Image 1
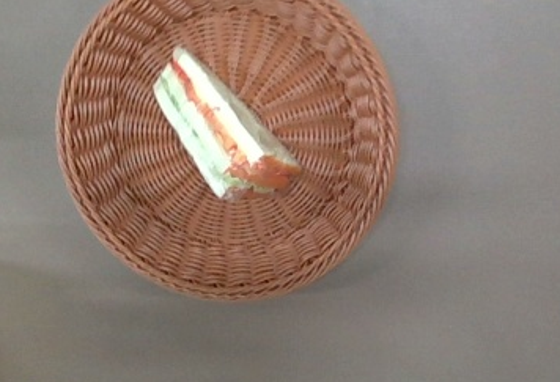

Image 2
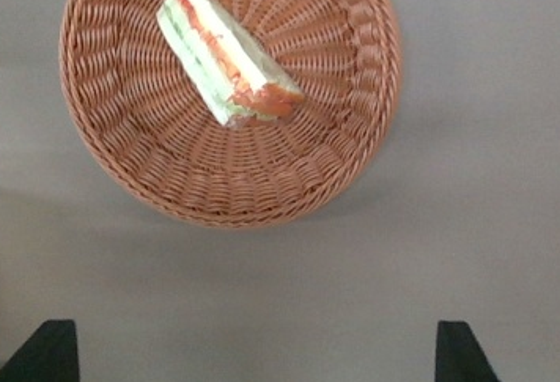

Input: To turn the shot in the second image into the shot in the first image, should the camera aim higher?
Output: yes
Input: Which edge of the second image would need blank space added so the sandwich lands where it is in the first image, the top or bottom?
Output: top
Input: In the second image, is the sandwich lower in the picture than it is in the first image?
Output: no
